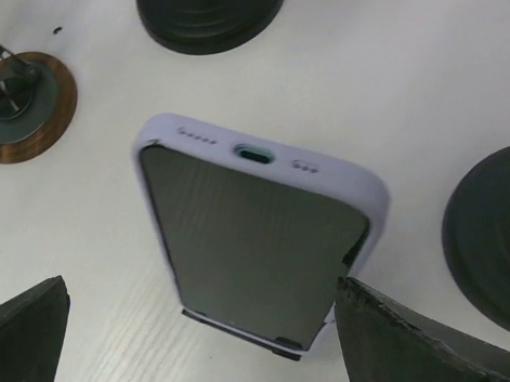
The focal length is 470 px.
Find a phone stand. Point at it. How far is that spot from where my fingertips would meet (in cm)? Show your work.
Where the fingertips would meet: at (199, 287), depth ≈ 15.0 cm
Phone stand: at (208, 11), depth ≈ 32.7 cm
Ahead = object depth - fingertip depth = 32.7 - 15.0 = 17.7 cm
Right of the fingertips ≈ 0.4 cm
Down from the fingertips ≈ -17.3 cm
Total distance = sqrt(ahead^2 + right^2 + down^2) = sqrt(17.7^2 + 0.4^2 + (-17.3)^2) = 24.8 cm
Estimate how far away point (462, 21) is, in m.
0.300
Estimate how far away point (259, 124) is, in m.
0.309
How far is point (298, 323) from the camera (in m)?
0.205
